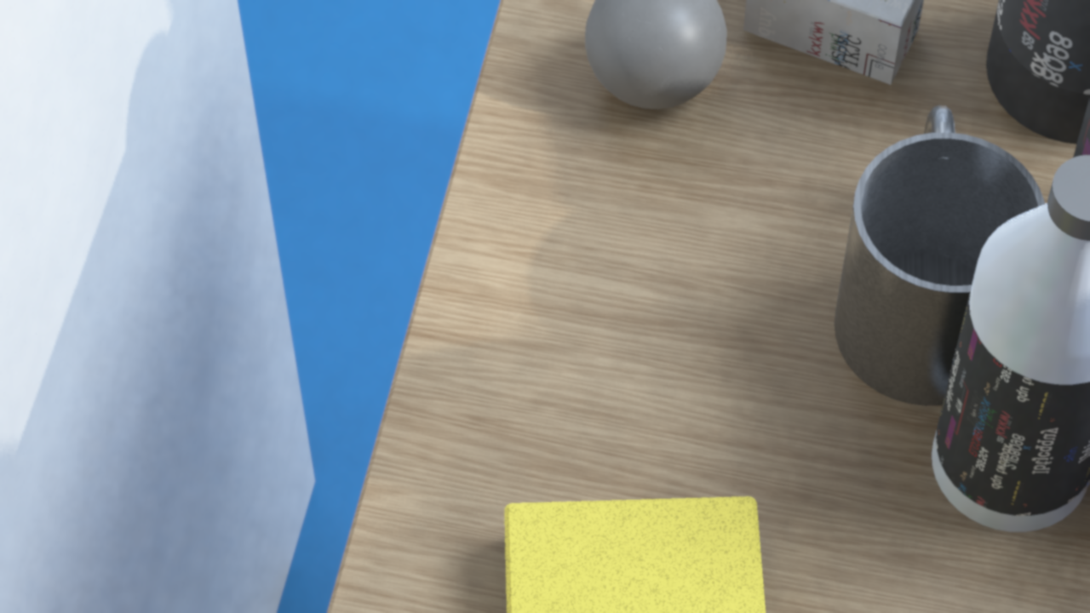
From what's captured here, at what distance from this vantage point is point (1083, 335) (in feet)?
3.398

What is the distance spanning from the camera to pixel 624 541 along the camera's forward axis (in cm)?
112.8

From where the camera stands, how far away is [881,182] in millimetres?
1172

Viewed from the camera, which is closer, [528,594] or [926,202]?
[528,594]

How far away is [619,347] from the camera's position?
121.7 centimetres

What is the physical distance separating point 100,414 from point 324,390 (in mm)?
699

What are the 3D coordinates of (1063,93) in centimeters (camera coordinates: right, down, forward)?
(23.9, -9.8, 124.5)

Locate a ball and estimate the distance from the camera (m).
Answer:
(656,48), 1.235 m

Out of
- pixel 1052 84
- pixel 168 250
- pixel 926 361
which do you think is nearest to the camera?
pixel 926 361

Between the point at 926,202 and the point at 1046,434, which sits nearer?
the point at 1046,434

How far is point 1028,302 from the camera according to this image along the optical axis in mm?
1036

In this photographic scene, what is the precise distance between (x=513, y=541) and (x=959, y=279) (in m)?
0.252

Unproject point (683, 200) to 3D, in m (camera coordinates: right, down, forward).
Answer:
(0.065, -0.049, 1.259)

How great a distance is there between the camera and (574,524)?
1.132 m

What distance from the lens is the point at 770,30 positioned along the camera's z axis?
1.300 meters

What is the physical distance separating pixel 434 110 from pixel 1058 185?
1.347 meters

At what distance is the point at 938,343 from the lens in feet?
3.787

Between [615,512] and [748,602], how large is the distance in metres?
0.069
